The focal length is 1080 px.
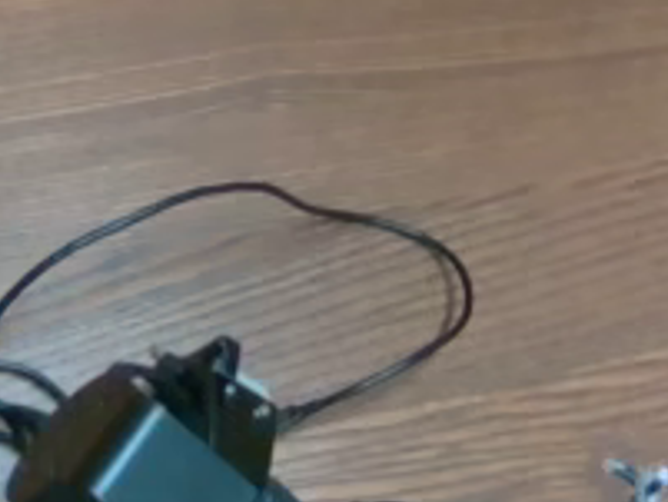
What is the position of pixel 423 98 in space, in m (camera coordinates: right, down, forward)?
(0.055, -0.101, 0.728)

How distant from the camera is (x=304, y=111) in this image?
694mm

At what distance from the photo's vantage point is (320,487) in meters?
0.60

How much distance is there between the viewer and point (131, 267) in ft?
2.01

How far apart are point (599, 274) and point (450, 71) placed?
0.525ft

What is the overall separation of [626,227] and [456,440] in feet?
0.64

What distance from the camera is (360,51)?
72.6 cm

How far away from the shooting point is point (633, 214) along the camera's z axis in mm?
747

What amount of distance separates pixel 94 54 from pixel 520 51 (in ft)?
0.97

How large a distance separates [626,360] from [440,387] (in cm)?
12.4

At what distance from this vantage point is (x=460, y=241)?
27.35 inches

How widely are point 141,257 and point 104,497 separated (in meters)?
0.31

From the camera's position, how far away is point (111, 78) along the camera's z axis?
65.6 centimetres

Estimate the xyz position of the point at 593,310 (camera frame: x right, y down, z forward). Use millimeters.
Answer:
(152, 35, 708)

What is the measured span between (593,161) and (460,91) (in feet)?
0.32

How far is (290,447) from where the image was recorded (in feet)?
1.99

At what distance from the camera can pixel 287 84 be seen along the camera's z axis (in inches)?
27.41

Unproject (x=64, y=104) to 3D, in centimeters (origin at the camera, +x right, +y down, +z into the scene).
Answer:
(-16.3, -8.9, 63.7)
